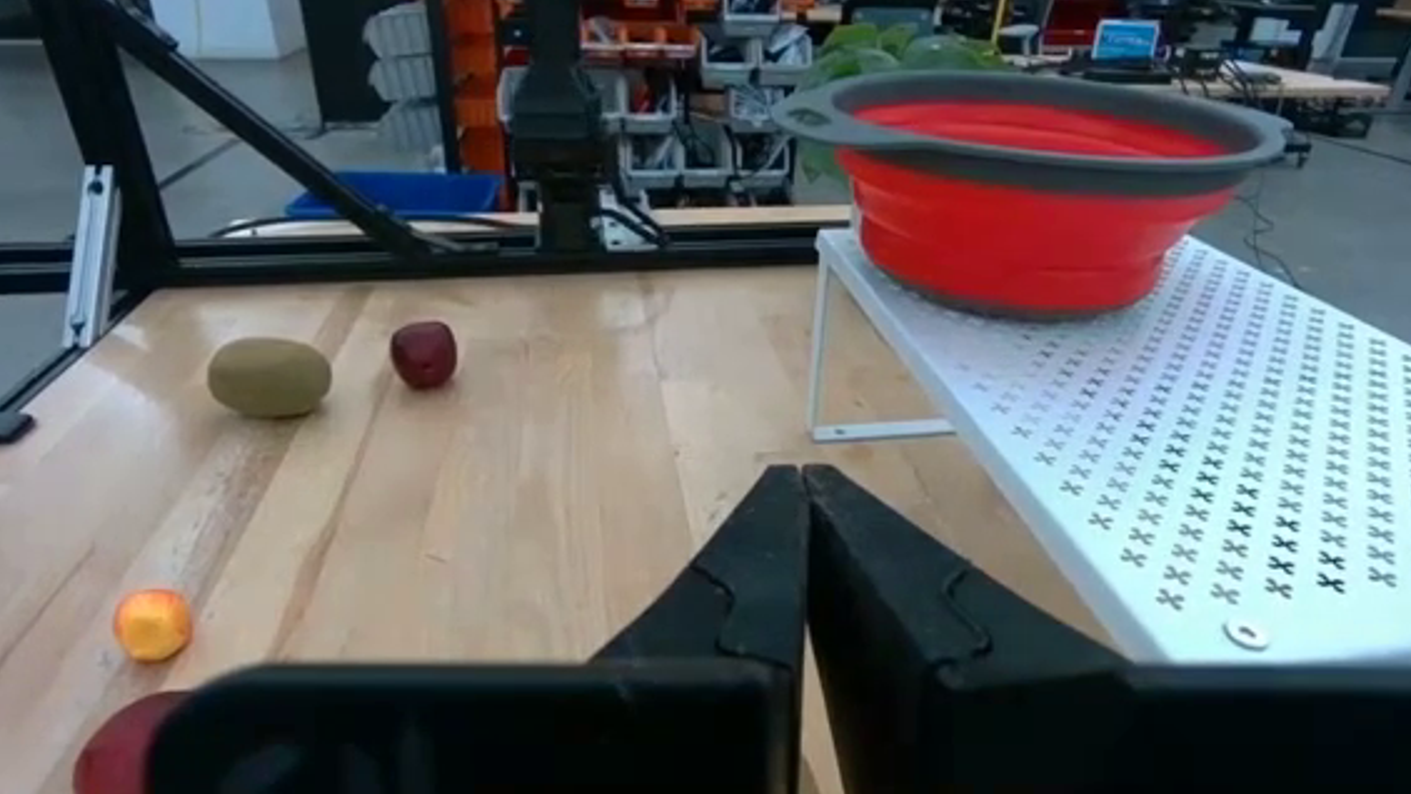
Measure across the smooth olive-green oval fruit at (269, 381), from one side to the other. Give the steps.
Real size ≈ 5.1 cm
Edges: (269, 338), (269, 418)
Size in the image = 418 - 338 = 80 px
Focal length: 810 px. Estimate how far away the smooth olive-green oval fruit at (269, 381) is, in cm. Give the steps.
Distance = focal length · real size / size in the image = 810 · 5.1 / 80 = 51.6 cm
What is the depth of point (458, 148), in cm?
279.0
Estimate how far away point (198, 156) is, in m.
3.886
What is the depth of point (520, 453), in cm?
49.4
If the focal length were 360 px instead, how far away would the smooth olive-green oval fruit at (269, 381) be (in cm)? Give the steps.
Distance = focal length · real size / size in the image = 360 · 5.1 / 80 = 22.9 cm
